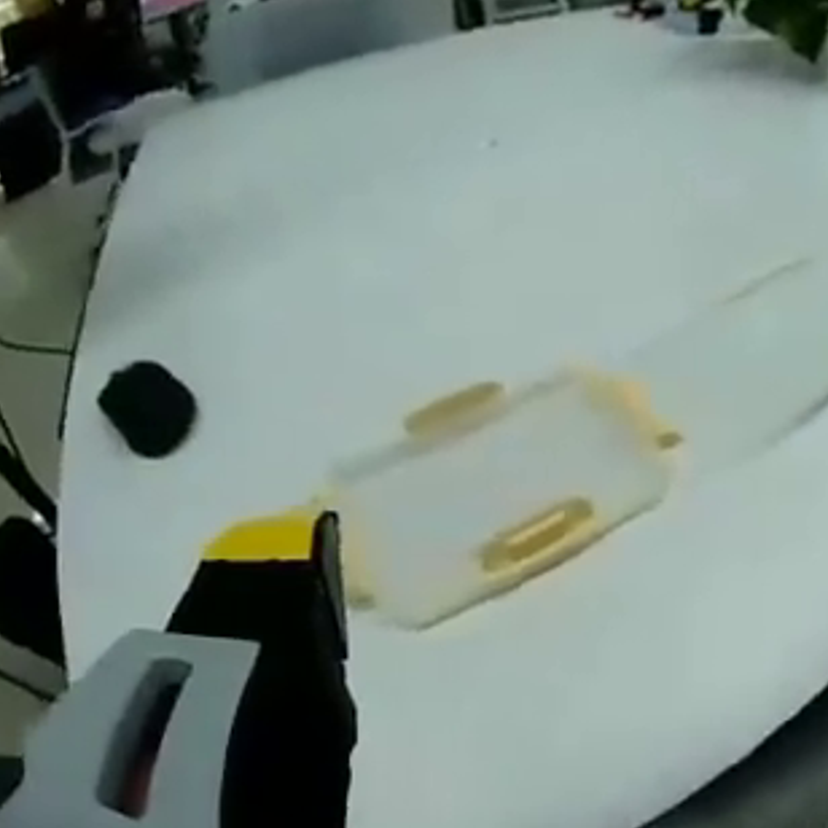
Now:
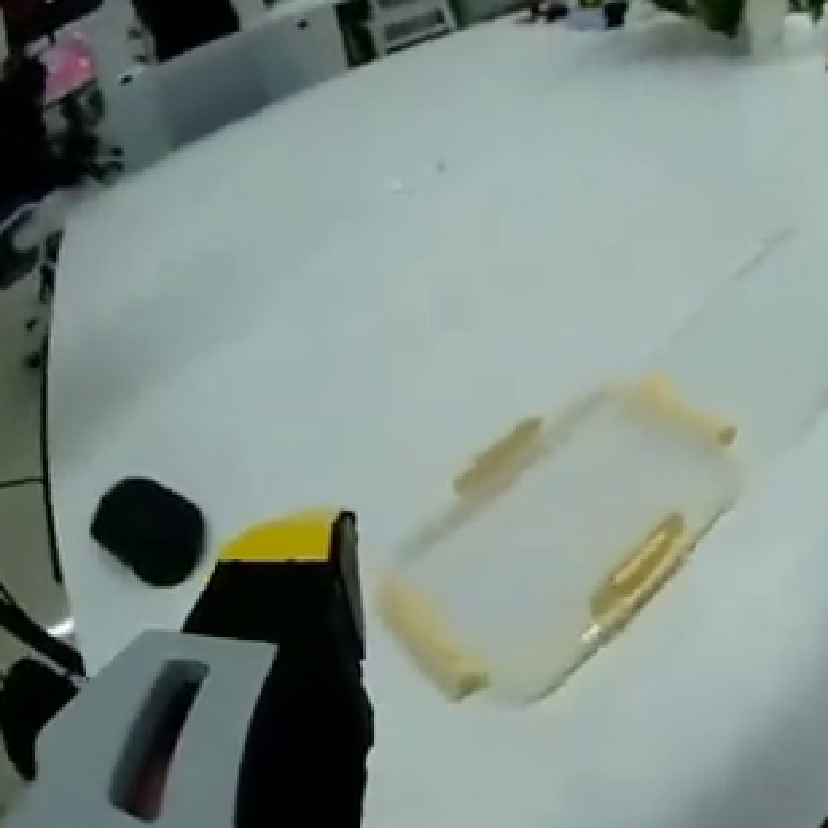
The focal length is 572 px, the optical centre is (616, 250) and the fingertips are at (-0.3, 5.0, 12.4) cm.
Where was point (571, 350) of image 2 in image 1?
[554, 330]
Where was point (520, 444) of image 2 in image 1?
[474, 404]
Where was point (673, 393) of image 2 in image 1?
[634, 391]
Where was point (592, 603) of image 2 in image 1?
[482, 557]
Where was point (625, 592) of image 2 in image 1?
[518, 556]
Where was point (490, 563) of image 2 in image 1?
[414, 501]
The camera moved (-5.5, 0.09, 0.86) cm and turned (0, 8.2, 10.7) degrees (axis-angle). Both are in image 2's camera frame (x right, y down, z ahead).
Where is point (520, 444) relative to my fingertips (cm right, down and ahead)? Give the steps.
Match in image 1: (474, 404)
Lens distortion: small
With the camera's turn undone = (474, 404) rotated by (0, -8.2, -10.7) degrees = (417, 443)
Shift in x = 417 − 520 = -103 px
Pixels from centre = 417 − 616 = -199 px
Depth = (focal length × move right − pixels from centre × move ahead) ÷ shift = (572 × (-5.5) − (-199) × 0.86) ÷ (-103) = (-3146 − (-171.14)) ÷ (-103) = -2974.86 ÷ (-103) = 28.9 cm
Right of the camera ≈ -5.2 cm
Down from the camera ≈ 10.3 cm
Offset = (right, down, depth) − fingertips = (-5.2, 10.3, 28.9) − (-0.3, 5.0, 12.4) = (-4.9, 5.3, 16.5) cm
Would the fingertips close on that exact spot? no
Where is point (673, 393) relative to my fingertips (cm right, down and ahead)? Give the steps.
Match in image 1: (634, 391)
Lens distortion: small
With the camera's turn undone = (634, 391) rotated by (0, -8.2, -10.7) degrees = (578, 393)
Shift in x = 578 − 673 = -95 px
Pixels from centre = 578 − 616 = -38 px
Depth = (focal length × move right − pixels from centre × move ahead) ÷ shift = (572 × (-5.5) − (-38) × 0.86) ÷ (-95) = (-3146 − (-32.68)) ÷ (-95) = -3113.32 ÷ (-95) = 32.8 cm
Right of the camera ≈ 3.3 cm
Down from the camera ≈ 8.4 cm
Offset = (right, down, depth) − fingertips = (3.3, 8.4, 32.8) − (-0.3, 5.0, 12.4) = (3.6, 3.4, 20.4) cm
Would the fingertips close on that exact spot? no
